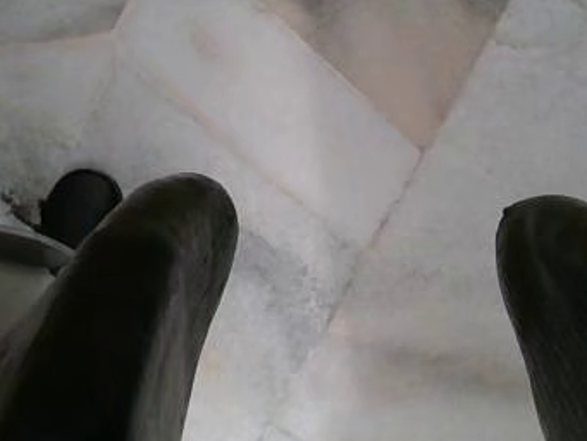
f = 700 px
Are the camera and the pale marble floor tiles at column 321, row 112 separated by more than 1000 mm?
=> No
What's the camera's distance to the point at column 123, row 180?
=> ~61.4 cm
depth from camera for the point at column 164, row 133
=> ~61.4 cm
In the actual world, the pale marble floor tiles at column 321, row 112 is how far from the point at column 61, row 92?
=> ~23.5 cm
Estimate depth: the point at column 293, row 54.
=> ~62.5 cm
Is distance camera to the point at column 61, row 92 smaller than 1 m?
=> Yes
